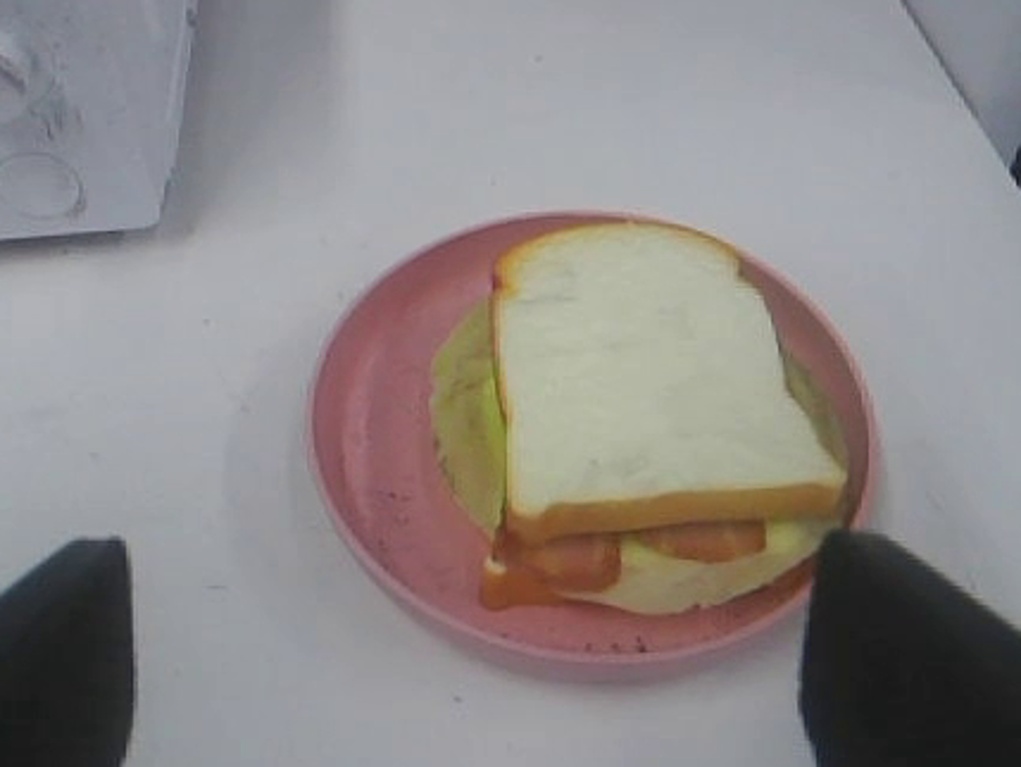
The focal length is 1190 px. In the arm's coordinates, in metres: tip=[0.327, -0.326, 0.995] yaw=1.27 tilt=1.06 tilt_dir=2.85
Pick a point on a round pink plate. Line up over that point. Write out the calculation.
Round pink plate: pixel (384, 429)
Where the gripper would land: below the image
Offset right in the image ≈ -0.031 m
Offset up in the image ≈ 0.214 m
Image right, in the arm's axes = (cos(yaw), sin(yaw)) = (cos(1.27), sin(1.27)) = (0.296, 0.955)
Image up, in the arm's axes = (-sin(yaw), cos(yaw)) = (-0.955, 0.296)
Move = offset right * image right + offset up * image up = -0.031 * (0.296, 0.955) + 0.214 * (-0.955, 0.296) = (-0.214, 0.034) m
Target = tip + move = (0.327, -0.326) + (-0.214, 0.034) = (0.113, -0.292) m
Length of the move = sqrt((-0.214)^2 + 0.034^2) = 0.217 m
Already lined up (within 0.02 m)? 0.217 >= 0.02, so no
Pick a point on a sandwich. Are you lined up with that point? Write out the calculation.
Sandwich: pixel (650, 379)
Where the gripper would land: below the image
Offset right in the image ≈ 0.067 m
Offset up in the image ≈ 0.197 m
Image right, in the arm's axes = (cos(yaw), sin(yaw)) = (cos(1.27), sin(1.27)) = (0.296, 0.955)
Image up, in the arm's axes = (-sin(yaw), cos(yaw)) = (-0.955, 0.296)
Move = offset right * image right + offset up * image up = 0.067 * (0.296, 0.955) + 0.197 * (-0.955, 0.296) = (-0.168, 0.122) m
Target = tip + move = (0.327, -0.326) + (-0.168, 0.122) = (0.159, -0.204) m
Length of the move = sqrt((-0.168)^2 + 0.122^2) = 0.208 m
Lined up (within 0.02 m)? 0.208 >= 0.02, so no
